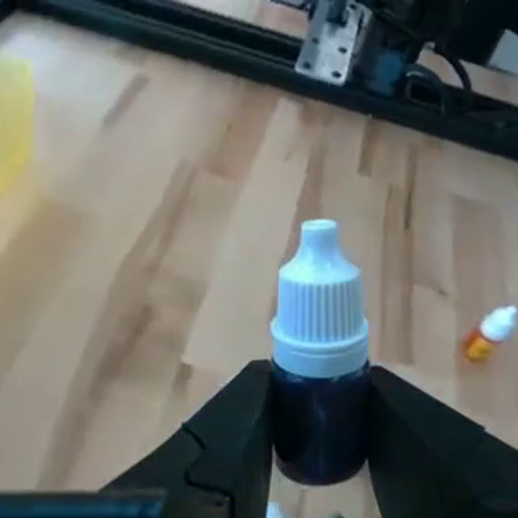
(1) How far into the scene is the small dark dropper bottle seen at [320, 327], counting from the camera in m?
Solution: 0.086 m
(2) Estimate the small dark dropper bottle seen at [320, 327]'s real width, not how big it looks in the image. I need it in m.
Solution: 0.016 m
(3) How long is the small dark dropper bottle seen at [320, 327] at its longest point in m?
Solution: 0.046 m
